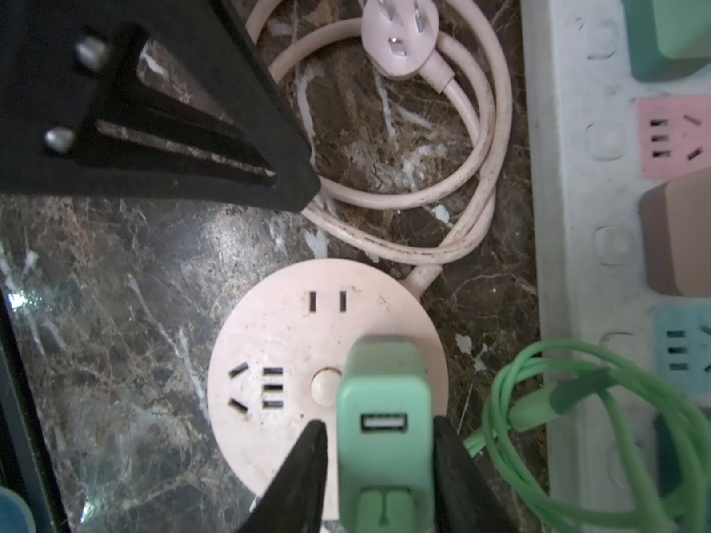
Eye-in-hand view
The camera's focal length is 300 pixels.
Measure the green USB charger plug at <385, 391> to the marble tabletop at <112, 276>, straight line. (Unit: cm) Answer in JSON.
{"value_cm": 16.2}
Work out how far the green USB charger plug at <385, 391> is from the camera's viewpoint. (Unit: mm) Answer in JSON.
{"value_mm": 78}
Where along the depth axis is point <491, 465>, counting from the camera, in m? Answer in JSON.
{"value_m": 0.146}
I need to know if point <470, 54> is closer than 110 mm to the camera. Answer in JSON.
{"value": false}
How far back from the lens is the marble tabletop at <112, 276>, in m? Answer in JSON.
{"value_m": 0.165}
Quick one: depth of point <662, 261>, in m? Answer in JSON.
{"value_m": 0.106}
